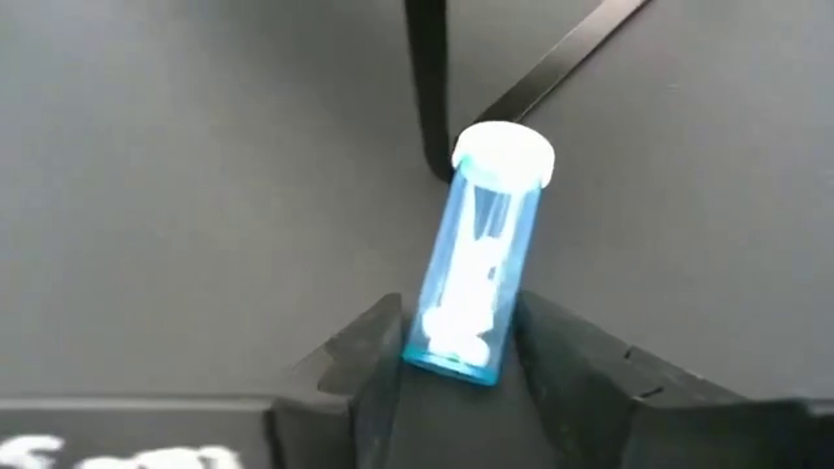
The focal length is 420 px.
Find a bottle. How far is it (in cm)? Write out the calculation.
Location: (502, 156)
Opposite edges: (447, 374), (513, 123)
Span in the image = √((513 - 447)² + (374 - 123)²) = 260 px
Physical span ≈ 6.3 cm
Depth = focal length · physical span / span in the image = 420 · 6.3 / 260 = 10.2 cm
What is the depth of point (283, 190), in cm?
14.4
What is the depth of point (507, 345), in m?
0.113
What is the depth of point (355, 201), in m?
0.139
